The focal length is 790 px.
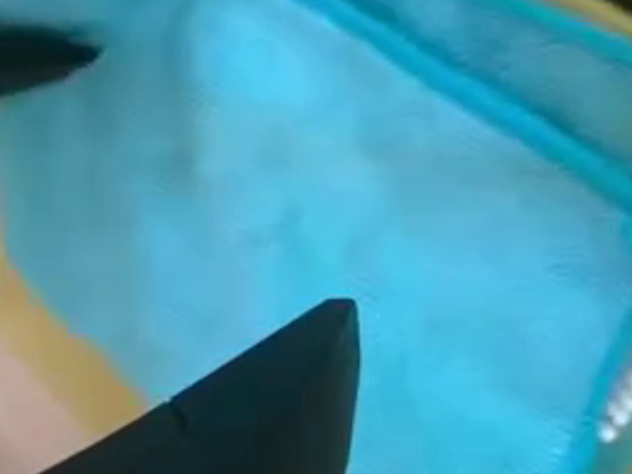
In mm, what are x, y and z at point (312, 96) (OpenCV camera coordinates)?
(0, -35, 198)

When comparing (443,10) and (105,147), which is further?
(105,147)

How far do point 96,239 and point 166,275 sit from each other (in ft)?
0.09

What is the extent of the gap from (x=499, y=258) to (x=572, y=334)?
0.074 ft

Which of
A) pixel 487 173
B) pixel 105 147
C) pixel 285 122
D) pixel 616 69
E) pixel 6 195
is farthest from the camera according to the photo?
pixel 6 195

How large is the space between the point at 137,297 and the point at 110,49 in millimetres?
72

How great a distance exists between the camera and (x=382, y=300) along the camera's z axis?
190 millimetres

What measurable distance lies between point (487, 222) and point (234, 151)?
77mm

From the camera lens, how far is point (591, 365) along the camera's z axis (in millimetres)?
156

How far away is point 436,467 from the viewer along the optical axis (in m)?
0.18

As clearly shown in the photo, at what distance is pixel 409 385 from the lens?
18.7 cm

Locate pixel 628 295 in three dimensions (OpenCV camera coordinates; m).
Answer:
(0.061, 0.012, 0.149)

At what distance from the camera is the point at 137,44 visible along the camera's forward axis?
223 mm

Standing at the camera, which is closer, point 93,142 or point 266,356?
point 266,356

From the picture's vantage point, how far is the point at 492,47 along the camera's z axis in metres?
0.16

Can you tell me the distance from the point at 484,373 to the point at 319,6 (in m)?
0.09

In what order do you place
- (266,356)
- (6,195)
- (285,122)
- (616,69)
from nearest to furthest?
(266,356), (616,69), (285,122), (6,195)

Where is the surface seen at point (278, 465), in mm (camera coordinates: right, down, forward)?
(-3, 22, 79)

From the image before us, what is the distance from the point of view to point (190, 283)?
23.5 centimetres

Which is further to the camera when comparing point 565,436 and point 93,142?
point 93,142

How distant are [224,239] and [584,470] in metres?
0.11

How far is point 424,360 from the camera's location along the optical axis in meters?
0.18

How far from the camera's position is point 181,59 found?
0.22 meters
